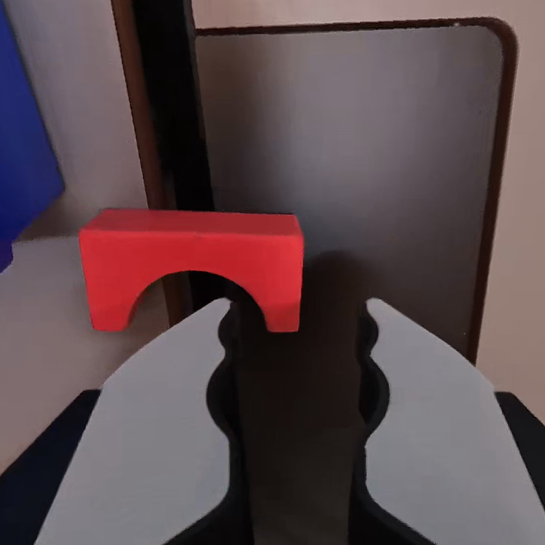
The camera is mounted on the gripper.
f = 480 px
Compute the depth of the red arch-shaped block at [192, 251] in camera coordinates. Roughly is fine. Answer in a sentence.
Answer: From the lens, the red arch-shaped block at [192, 251] is about 14 cm away.
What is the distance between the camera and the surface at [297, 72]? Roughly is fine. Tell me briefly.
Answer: The surface at [297, 72] sits 15 cm from the camera.
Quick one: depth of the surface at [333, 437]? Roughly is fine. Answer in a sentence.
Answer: Looking through the camera, the surface at [333, 437] is about 20 cm away.
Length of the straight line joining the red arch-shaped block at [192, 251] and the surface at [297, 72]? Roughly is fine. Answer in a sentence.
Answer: The distance separating the red arch-shaped block at [192, 251] and the surface at [297, 72] is roughly 6 cm.
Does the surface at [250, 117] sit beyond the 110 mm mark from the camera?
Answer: yes
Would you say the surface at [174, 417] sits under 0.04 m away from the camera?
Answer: no
